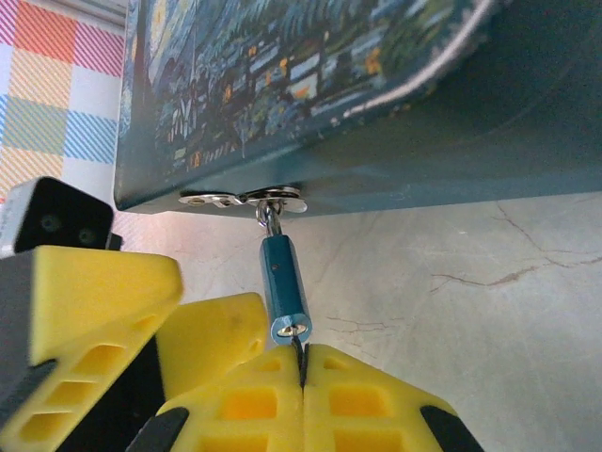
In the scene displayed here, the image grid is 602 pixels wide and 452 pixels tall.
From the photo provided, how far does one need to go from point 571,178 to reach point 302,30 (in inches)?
2.36

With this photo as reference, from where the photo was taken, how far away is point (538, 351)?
90 millimetres

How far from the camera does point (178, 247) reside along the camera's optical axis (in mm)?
317

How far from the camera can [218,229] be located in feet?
0.822

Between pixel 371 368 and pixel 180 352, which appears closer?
pixel 371 368

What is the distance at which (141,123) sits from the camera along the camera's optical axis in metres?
0.127

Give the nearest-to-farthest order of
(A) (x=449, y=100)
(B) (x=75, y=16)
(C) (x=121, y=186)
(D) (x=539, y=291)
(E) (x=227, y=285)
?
(A) (x=449, y=100) → (D) (x=539, y=291) → (C) (x=121, y=186) → (E) (x=227, y=285) → (B) (x=75, y=16)

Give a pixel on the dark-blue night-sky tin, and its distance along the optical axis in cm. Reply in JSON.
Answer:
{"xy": [282, 85], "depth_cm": 5.9}

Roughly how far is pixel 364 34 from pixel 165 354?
0.151 m

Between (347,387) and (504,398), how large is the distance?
0.052 m

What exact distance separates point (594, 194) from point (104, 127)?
77.2cm

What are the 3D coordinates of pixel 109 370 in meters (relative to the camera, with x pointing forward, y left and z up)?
(0.101, 0.052, -0.039)

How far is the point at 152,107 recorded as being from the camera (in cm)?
11.7

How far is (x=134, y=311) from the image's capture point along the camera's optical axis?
97mm

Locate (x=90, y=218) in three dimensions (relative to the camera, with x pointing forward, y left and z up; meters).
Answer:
(0.186, 0.105, 0.004)

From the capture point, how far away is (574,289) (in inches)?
3.34

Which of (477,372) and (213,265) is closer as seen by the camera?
(477,372)

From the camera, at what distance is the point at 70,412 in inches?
3.92

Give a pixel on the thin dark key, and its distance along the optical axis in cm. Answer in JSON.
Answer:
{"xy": [299, 356], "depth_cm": 8.3}
